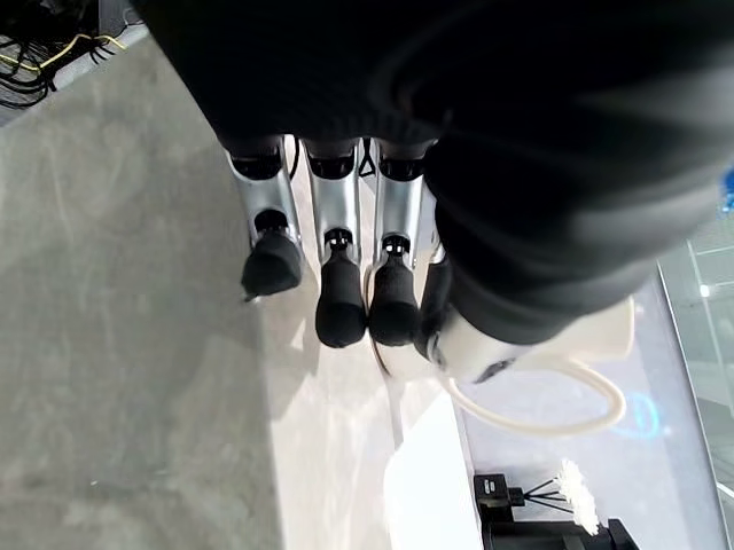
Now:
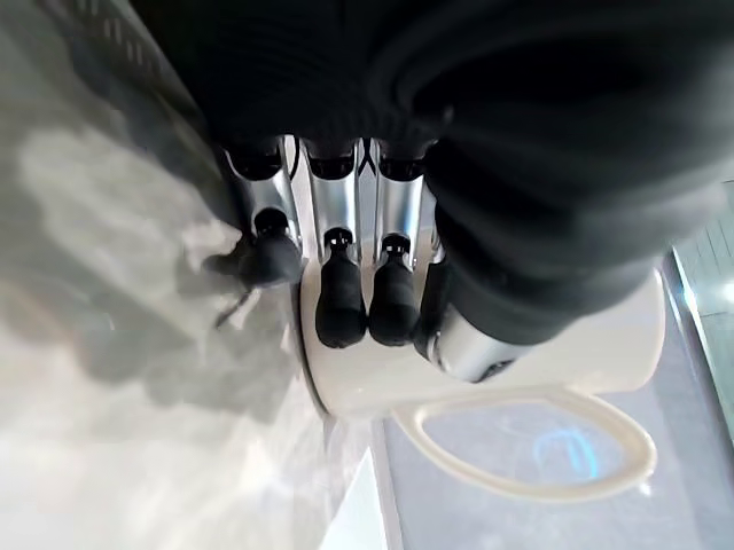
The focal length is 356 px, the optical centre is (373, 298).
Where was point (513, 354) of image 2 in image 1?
on the gripper
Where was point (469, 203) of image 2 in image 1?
on the gripper
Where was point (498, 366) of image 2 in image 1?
on the gripper
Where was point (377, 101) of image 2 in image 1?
on the gripper
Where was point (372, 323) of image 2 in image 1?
on the gripper
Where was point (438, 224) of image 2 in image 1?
on the gripper
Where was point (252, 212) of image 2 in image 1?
on the gripper
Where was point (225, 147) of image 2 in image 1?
on the gripper
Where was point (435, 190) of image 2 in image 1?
on the gripper
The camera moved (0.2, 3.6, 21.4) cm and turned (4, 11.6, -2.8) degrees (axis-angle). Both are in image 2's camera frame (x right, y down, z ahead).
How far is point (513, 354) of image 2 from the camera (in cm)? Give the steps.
In image 1: it moves with the camera, so can't triangulate
Depth by eye ~ 9.8 cm
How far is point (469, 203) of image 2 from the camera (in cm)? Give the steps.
In image 1: it moves with the camera, so can't triangulate
Depth by eye ~ 6.2 cm
